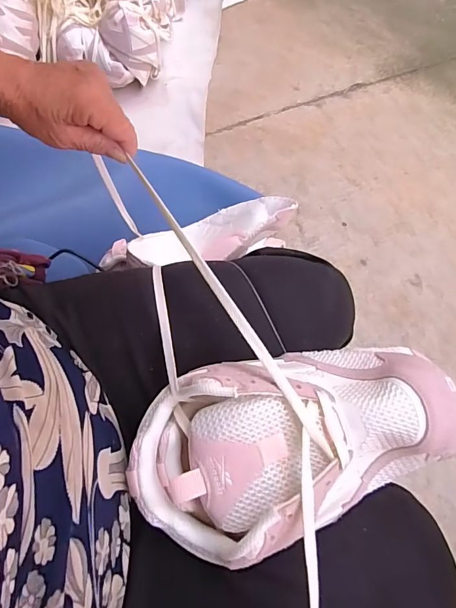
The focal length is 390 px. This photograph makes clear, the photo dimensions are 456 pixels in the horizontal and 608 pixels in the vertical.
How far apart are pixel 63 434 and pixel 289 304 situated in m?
0.205

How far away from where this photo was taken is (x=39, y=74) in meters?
0.248

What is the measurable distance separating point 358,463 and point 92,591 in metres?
0.189

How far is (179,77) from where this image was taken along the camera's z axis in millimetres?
974

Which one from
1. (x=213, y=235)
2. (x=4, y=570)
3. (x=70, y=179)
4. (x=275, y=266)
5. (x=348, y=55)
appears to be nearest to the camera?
(x=4, y=570)

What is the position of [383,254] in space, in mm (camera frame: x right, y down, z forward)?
(333, -121, 885)

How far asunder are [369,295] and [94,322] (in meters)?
0.666

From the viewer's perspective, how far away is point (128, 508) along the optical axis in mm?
315

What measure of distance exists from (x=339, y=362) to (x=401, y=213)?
2.288 ft

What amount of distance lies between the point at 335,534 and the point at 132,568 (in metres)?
0.147

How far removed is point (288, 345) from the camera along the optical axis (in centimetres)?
35.9

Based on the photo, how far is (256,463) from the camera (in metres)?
0.294

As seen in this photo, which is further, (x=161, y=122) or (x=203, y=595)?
(x=161, y=122)

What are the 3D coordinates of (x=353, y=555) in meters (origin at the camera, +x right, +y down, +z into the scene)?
(0.086, 0.171, 0.331)

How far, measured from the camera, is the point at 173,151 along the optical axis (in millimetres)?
900

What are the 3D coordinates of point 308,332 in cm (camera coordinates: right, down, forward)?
(6.7, 1.8, 36.0)

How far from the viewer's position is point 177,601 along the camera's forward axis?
311 millimetres

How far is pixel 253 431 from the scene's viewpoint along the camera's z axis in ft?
0.968

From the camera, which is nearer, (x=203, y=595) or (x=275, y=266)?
(x=203, y=595)

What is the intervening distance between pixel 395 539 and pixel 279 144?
840 mm

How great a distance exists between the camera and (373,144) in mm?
977

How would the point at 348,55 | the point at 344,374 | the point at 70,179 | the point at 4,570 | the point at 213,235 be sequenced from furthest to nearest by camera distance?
the point at 348,55, the point at 70,179, the point at 213,235, the point at 344,374, the point at 4,570

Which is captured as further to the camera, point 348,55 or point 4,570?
point 348,55
